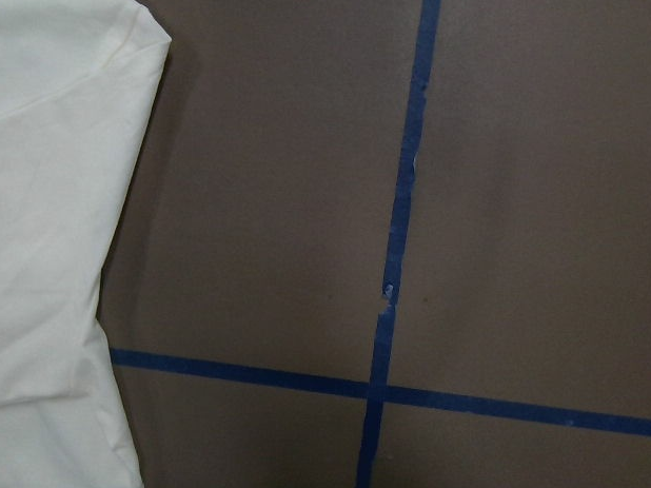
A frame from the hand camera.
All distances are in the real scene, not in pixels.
Prompt: How distant is pixel (232, 213) from pixel (181, 51)? Answer in a sentence.
Response: The real-world distance between pixel (181, 51) and pixel (232, 213) is approximately 10cm.

Prompt: What depth does the camera see pixel (232, 213) at? Answer in a sentence.
Response: The distance from the camera to pixel (232, 213) is 28cm.

Prompt: How far apart are pixel (116, 164) and pixel (300, 350) in real space, point to point? Answer in a sentence.
Response: A straight line from pixel (116, 164) to pixel (300, 350) would be 15cm long.

Prompt: distance from pixel (78, 369) to pixel (423, 477)? Answer in a sentence.
Response: Pixel (78, 369) and pixel (423, 477) are 21cm apart.

